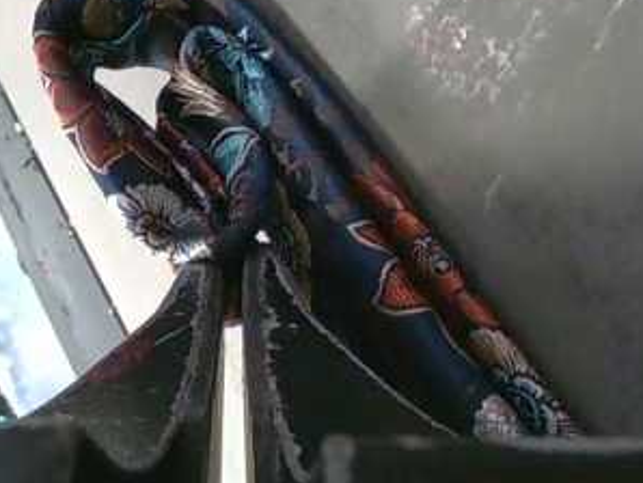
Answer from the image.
farther from camera: the surface at (x=206, y=208) or the surface at (x=594, y=63)? Return JSON. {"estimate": "surface at (x=206, y=208)"}
What distance separates the surface at (x=408, y=389) from the camera in centimeters? Return JSON. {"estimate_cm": 12.2}
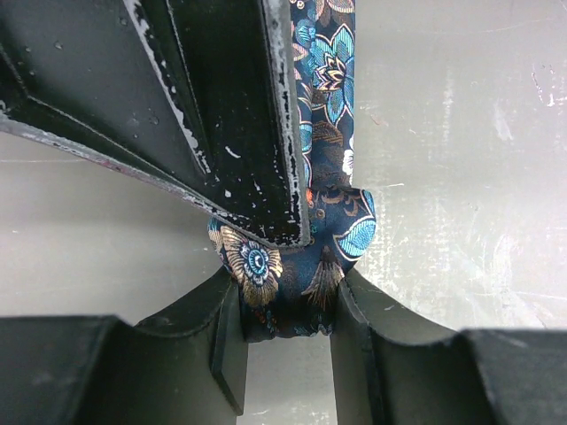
farther from camera: the surface at (x=171, y=92) or the surface at (x=343, y=189)? Return JSON. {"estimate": "surface at (x=343, y=189)"}
What distance separates the surface at (x=4, y=100) from the camera in centimeters? Return JSON. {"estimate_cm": 6.3}
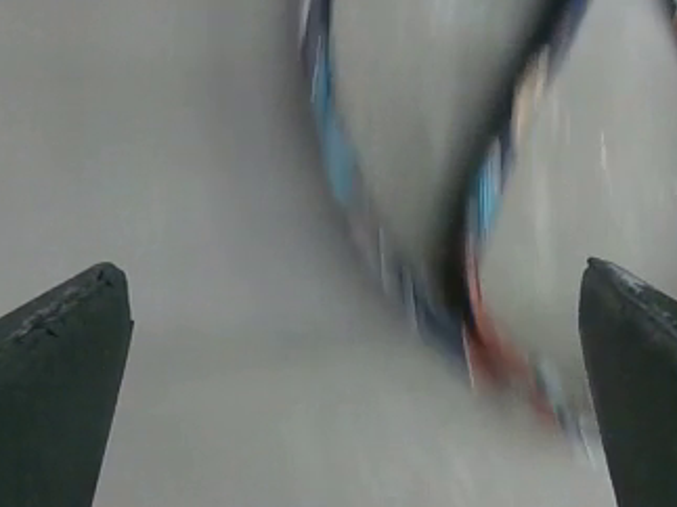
farther from camera: the surface at (x=608, y=344) or the surface at (x=300, y=181)? Return JSON. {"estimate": "surface at (x=300, y=181)"}
What distance separates the surface at (x=59, y=338) from the camera in centimeters? Return JSON. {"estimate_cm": 11.8}
